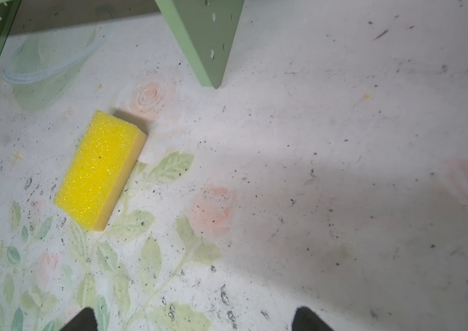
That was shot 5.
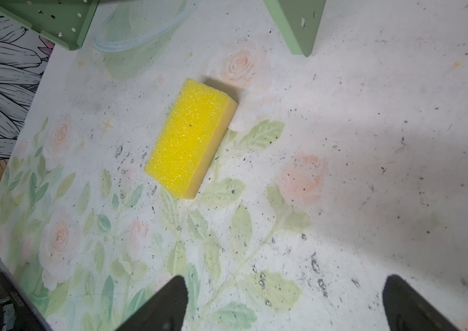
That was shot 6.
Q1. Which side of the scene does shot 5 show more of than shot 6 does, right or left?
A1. Right

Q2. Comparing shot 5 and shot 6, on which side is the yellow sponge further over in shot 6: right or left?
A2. Right

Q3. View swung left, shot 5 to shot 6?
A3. Yes

